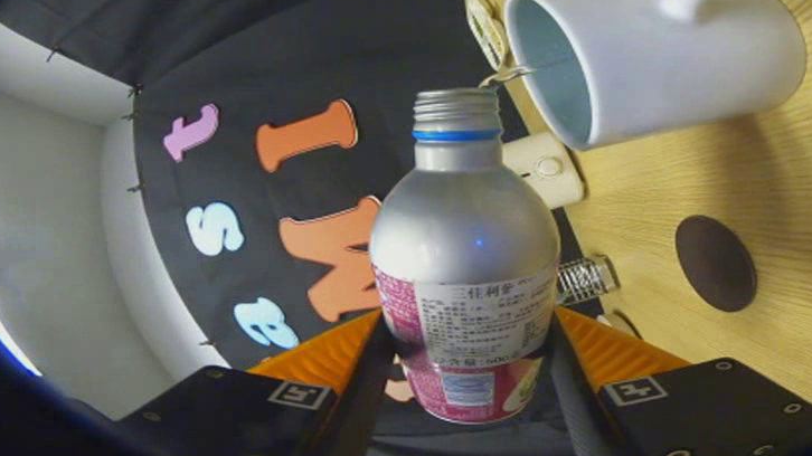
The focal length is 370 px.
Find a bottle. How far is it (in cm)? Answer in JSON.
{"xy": [464, 244], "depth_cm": 9.4}
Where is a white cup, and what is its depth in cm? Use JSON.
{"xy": [658, 45], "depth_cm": 7.0}
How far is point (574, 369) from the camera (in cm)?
9.1
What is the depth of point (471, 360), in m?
0.10
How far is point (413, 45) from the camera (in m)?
0.69
